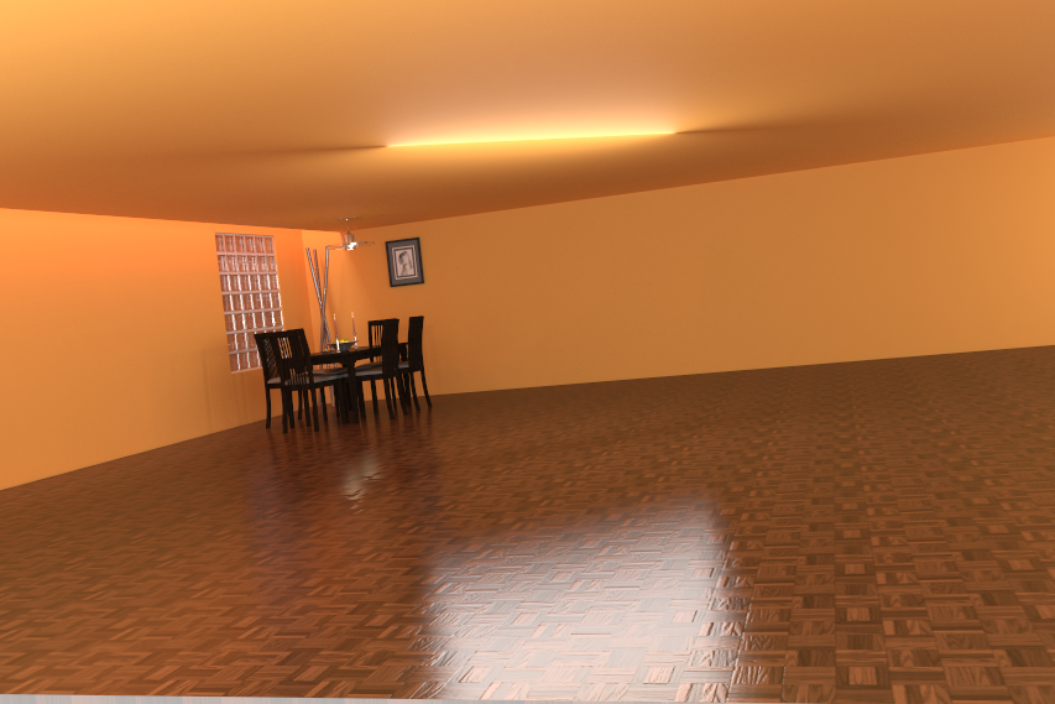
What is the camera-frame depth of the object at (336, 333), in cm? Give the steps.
Edges: (333, 312), (338, 351)
Physical size across the view ≈ 32.5 cm
Size in the image = √((338 - 333)² + (351 - 312)²) = 39 px
Focal length ≈ 1100 px
Distance = focal length · physical size / size in the image = 1100 · 32.5 / 39 = 916.7 cm
